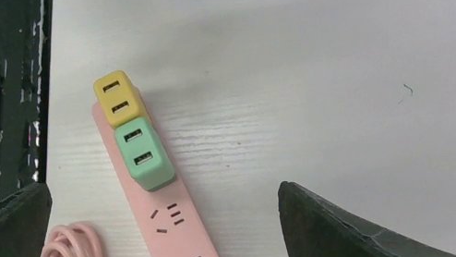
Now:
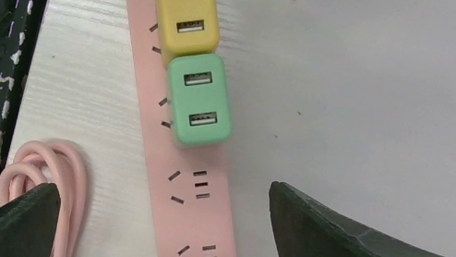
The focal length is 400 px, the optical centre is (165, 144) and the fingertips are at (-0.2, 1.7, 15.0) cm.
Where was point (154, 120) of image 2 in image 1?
[130, 182]
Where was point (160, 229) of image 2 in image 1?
out of view
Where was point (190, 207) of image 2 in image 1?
[173, 233]
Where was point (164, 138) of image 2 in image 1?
[140, 190]
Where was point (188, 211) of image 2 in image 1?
[172, 236]
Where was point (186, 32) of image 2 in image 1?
[118, 111]
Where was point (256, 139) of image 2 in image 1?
[214, 172]
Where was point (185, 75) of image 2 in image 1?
[124, 136]
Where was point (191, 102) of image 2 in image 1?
[132, 151]
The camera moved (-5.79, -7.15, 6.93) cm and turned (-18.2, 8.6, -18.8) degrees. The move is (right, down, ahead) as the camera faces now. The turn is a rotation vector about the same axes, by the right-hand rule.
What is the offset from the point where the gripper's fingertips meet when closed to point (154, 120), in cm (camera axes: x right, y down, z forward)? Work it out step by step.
Same point in image 1: (130, 182)
Lens distortion: small
Corrected for the turn = (130, 182) rotated by (18.2, -8.6, 18.8) degrees = (78, 30)
Parallax in y = 30 − 120 = -90 px
Pixels from centre = 30 − 144 = -114 px
Depth = (focal length × move down − pixels from centre × move ahead) ÷ parallax = (400 × (-7.15) − (-114) × 6.93) ÷ (-90) = (-2860 − (-790.02)) ÷ (-90) = -2069.98 ÷ (-90) = 23.0 cm
Right of the camera = (x − centre x) × depth ÷ focal length = (154 − 165) × 23.0 ÷ 400 = -0.6 cm
Down from the camera = (y − centre y) × depth ÷ focal length = (120 − 144) × 23.0 ÷ 400 = -1.4 cm
From the fingertips = (right, down, depth) − fingertips = (-0.6, -1.4, 23.0) − (-0.2, 1.7, 15.0) = (-0.4, -3.1, 8.0) cm
Between the fingers? no
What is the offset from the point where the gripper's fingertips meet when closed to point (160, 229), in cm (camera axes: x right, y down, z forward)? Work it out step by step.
Same point in image 1: out of view, so can't triangulate
Estimated depth ≈ 22.2 cm
Right of the camera = (x − centre x) × depth ÷ focal length = (160 − 165) × 22.2 ÷ 400 = -0.3 cm
Down from the camera = (y − centre y) × depth ÷ focal length = (229 − 144) × 22.2 ÷ 400 = 4.7 cm
From the fingertips = (right, down, depth) − fingertips = (-0.3, 4.7, 22.2) − (-0.2, 1.7, 15.0) = (-0.1, 3.0, 7.2) cm
Between the fingers? no
